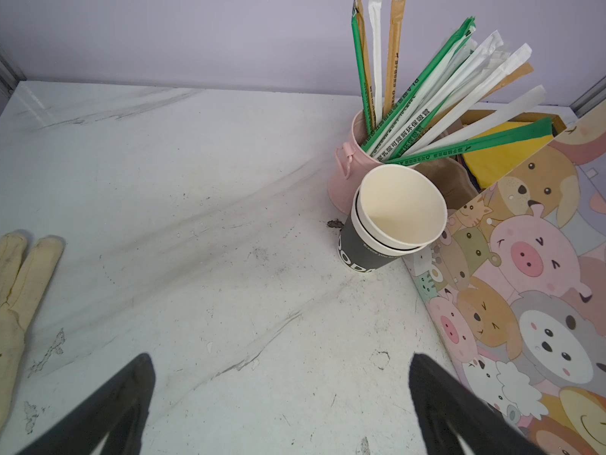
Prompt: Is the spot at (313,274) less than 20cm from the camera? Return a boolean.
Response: false

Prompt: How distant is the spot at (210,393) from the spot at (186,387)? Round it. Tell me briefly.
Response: The straight-line distance between the spot at (186,387) and the spot at (210,393) is 3cm.

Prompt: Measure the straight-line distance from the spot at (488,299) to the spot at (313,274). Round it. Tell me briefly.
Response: The estimated distance from the spot at (313,274) to the spot at (488,299) is 18cm.

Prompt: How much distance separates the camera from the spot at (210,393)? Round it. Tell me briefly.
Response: From the viewpoint of this photo, the spot at (210,393) is 27cm away.

